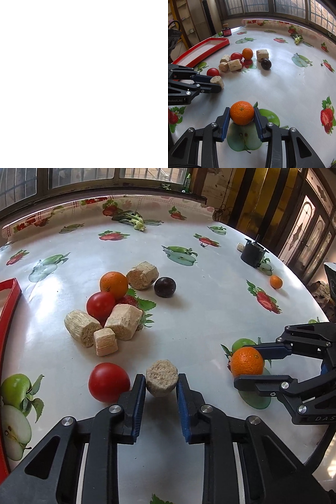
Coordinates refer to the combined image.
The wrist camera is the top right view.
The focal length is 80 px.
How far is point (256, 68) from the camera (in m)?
0.197
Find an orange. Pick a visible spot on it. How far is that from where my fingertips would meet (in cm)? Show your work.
Where the fingertips would meet: at (242, 110), depth ≈ 12.9 cm
Orange: at (242, 112), depth ≈ 10.1 cm
Ahead = object depth − fingertip depth = 10.1 − 12.9 = -2.8 cm
Right of the fingertips ≈ 0.0 cm
Down from the fingertips ≈ -0.5 cm
Distance = √(ahead² + right² + down²) = √((-2.8)² + 0.0² + (-0.5)²) = 2.8 cm
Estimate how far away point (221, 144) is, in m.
0.105
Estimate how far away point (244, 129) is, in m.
0.118
